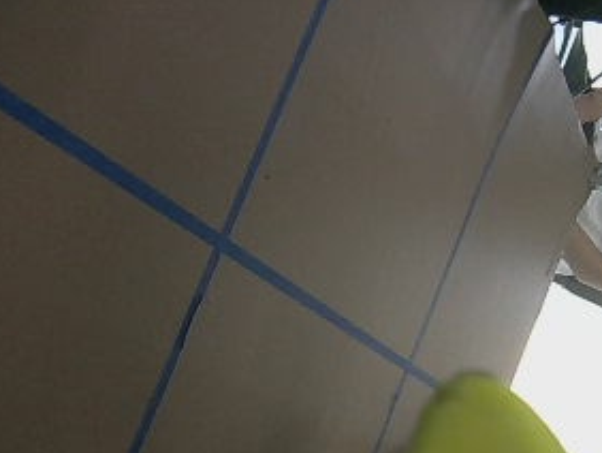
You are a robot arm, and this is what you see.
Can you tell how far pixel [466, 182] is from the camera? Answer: 1008 mm
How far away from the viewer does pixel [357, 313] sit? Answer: 873 mm
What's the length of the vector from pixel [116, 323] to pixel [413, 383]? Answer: 500 mm
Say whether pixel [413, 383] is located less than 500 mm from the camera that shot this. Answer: no
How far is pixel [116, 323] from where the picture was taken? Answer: 598 mm
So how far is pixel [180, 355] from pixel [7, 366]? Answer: 150 mm
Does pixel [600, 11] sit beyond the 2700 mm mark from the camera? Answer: no
